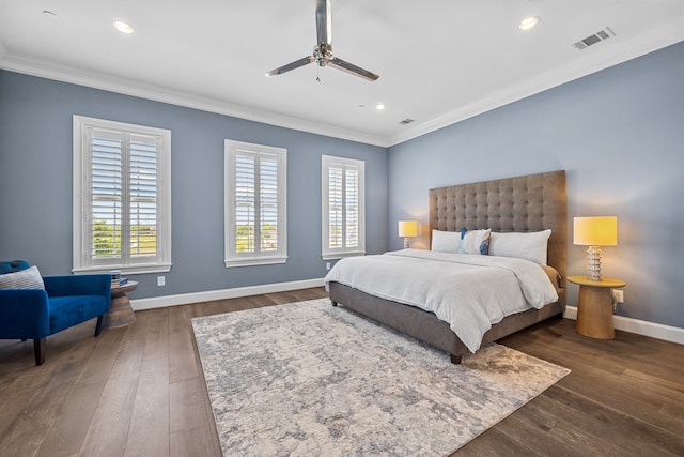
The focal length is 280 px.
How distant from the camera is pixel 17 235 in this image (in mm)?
3111

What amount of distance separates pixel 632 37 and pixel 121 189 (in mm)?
5890

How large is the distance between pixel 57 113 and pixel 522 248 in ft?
18.6

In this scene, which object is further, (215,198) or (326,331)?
(215,198)

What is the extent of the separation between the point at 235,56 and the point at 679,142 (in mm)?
4464

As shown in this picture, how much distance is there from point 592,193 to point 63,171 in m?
6.07

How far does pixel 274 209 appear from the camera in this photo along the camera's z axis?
185 inches

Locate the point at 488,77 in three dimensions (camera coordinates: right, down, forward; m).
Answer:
(1.85, -1.89, 3.55)

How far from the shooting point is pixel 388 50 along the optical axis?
3.00 metres

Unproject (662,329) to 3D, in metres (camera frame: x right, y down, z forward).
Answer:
(3.06, 0.96, 2.70)

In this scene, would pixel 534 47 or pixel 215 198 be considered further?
pixel 215 198

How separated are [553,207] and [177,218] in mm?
4873

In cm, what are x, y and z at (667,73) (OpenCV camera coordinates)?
(311, -148, 269)

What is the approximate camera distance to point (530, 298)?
2.67m

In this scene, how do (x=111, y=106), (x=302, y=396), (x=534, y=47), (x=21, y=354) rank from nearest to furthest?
(x=302, y=396) < (x=21, y=354) < (x=534, y=47) < (x=111, y=106)

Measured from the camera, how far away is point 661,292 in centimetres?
272

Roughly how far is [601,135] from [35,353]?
18.8ft

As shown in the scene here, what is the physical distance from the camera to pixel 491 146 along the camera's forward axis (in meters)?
4.17

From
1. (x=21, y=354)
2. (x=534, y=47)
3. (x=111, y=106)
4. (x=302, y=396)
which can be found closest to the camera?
(x=302, y=396)

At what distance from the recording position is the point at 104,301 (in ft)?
9.34

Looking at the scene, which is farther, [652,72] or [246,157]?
[246,157]

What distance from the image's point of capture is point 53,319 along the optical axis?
2.37 meters

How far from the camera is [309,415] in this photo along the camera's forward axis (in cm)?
165
